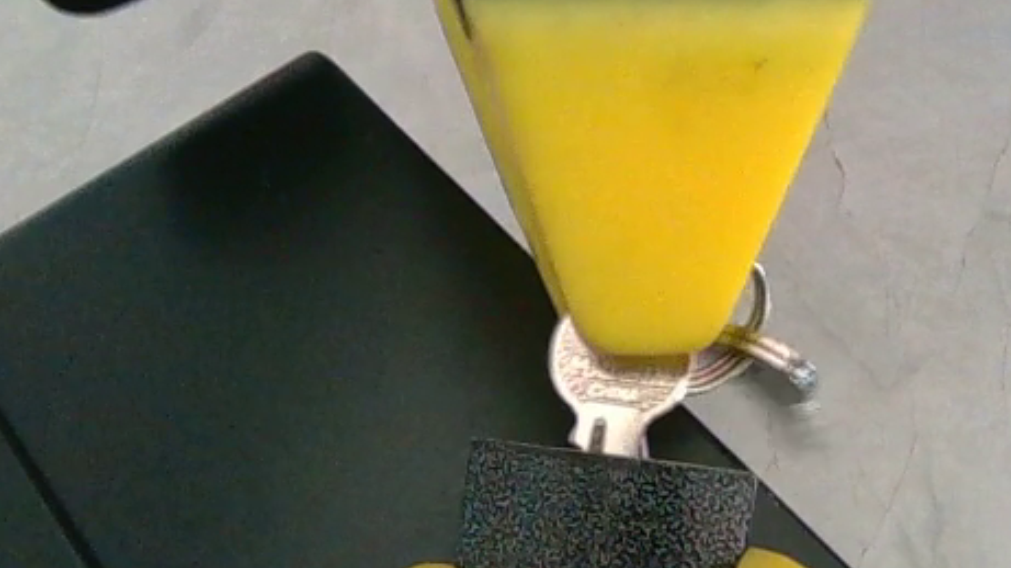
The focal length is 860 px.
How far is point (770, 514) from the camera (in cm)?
11.2
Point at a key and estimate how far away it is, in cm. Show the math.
Pixel: (617, 398)
Edges: (551, 375), (664, 412)
Size in the image = sqrt((664 - 551)^2 + (412 - 375)^2) = 119 px
Physical size ≈ 1.4 cm
Distance from the camera = focal length * physical size / size in the image = 860 * 1.4 / 119 = 10.1 cm
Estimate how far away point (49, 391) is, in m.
0.110
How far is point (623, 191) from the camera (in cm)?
7.8
